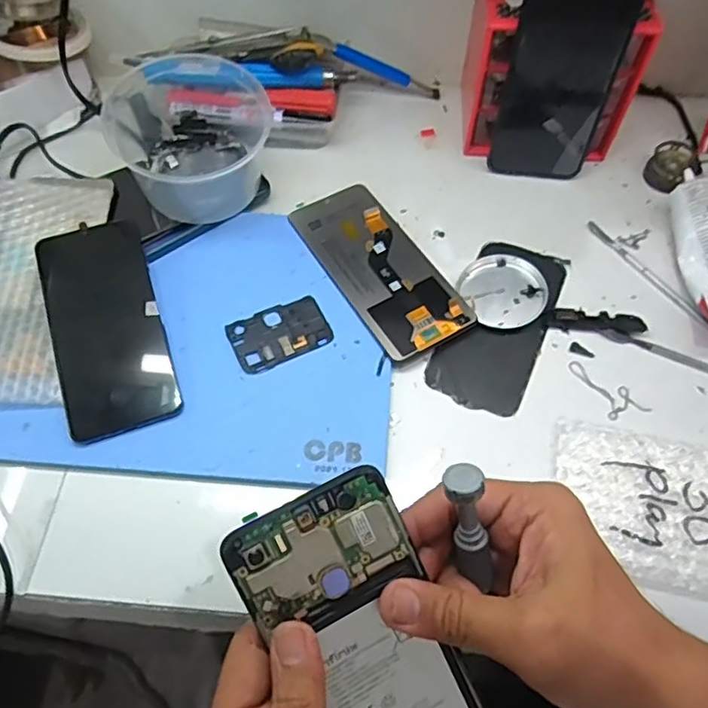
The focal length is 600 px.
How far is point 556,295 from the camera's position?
0.459 m

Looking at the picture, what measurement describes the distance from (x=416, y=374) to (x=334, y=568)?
0.191 m

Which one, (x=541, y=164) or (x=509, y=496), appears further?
(x=541, y=164)

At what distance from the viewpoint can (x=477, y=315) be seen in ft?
1.451

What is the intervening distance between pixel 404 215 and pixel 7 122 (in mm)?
358

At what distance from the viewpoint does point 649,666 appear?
23.5cm

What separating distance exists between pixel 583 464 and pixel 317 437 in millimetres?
170

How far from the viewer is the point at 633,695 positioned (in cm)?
23.4

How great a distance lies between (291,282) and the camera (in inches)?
18.00

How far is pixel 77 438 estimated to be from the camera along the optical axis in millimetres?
385

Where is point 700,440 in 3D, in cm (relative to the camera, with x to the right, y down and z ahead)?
(22.7, 5.7, 39.4)

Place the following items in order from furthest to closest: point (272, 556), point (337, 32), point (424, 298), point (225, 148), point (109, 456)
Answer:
point (337, 32), point (225, 148), point (424, 298), point (109, 456), point (272, 556)

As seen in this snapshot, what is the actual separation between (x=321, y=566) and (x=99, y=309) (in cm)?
26.0

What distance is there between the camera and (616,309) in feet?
1.487

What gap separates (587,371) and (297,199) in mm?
267

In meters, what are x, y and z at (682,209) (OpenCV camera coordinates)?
(0.258, -0.113, 0.472)

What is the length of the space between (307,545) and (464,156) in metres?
0.401

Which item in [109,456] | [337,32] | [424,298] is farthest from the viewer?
[337,32]

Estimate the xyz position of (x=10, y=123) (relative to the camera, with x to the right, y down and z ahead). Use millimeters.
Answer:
(-300, -201, 524)

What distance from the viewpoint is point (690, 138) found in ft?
1.810

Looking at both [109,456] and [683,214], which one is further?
[683,214]

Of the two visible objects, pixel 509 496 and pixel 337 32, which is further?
pixel 337 32

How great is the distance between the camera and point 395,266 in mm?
460
